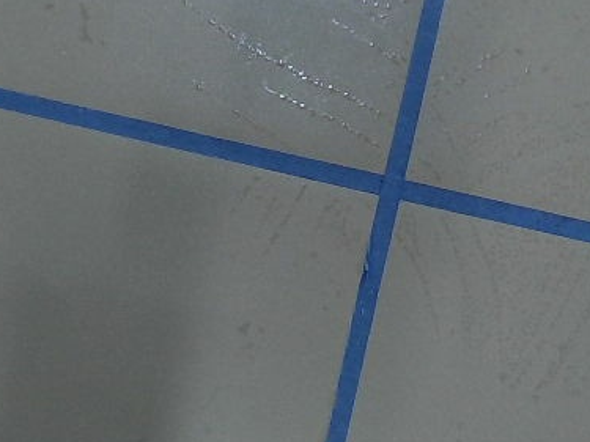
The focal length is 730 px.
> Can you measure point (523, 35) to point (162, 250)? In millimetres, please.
roughly 214 millimeters
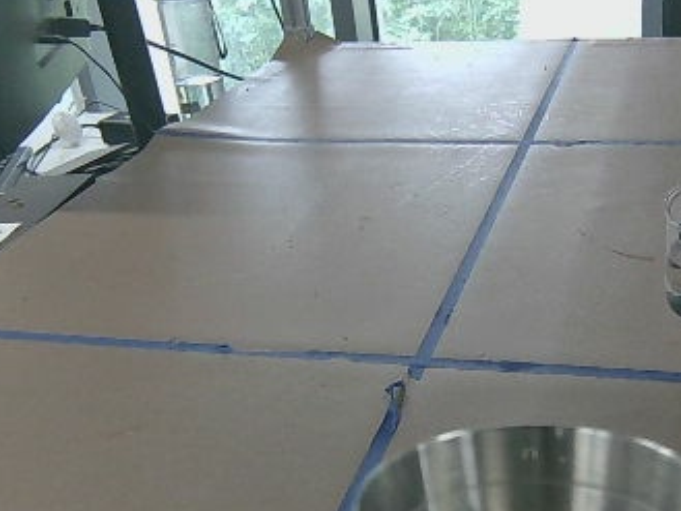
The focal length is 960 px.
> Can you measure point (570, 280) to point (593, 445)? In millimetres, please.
roughly 457 millimeters
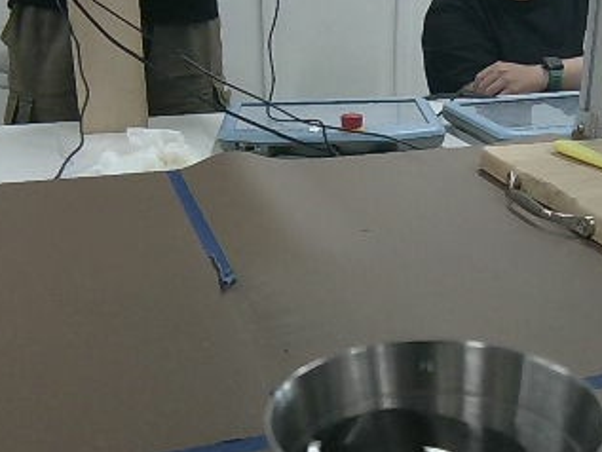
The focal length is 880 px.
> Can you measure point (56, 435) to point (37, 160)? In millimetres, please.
roughly 843 millimeters
